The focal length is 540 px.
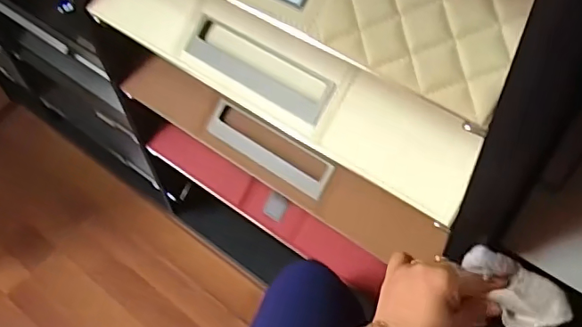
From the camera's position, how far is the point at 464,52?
0.397 metres

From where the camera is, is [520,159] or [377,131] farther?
[377,131]

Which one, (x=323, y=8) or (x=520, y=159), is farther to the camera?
(x=323, y=8)

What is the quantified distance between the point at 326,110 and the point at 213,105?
25.2 cm

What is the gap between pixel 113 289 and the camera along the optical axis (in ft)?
3.778

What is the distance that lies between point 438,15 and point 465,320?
262mm

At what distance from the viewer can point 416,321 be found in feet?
1.457

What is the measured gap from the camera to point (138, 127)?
0.944 meters

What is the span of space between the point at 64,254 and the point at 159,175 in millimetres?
305

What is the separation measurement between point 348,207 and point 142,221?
26.65 inches

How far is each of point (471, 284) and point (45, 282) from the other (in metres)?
0.873

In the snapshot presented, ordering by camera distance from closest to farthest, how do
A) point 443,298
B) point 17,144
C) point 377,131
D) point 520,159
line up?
1. point 520,159
2. point 443,298
3. point 377,131
4. point 17,144

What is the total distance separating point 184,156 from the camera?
91.2cm

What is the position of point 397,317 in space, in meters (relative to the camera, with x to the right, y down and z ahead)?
(0.090, 0.129, 0.453)

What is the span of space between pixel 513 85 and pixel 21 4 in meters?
1.085

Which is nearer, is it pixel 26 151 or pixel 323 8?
pixel 323 8

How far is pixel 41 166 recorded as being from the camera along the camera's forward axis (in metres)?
1.374

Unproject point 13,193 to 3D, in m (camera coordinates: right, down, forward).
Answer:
(-0.660, 0.071, 1.337)

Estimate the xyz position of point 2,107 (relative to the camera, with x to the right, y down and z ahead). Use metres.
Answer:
(-0.704, -0.139, 1.362)

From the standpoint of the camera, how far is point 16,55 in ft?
3.639

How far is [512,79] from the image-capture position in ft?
1.096

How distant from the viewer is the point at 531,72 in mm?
313

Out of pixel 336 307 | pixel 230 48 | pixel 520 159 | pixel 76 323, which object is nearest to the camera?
pixel 520 159
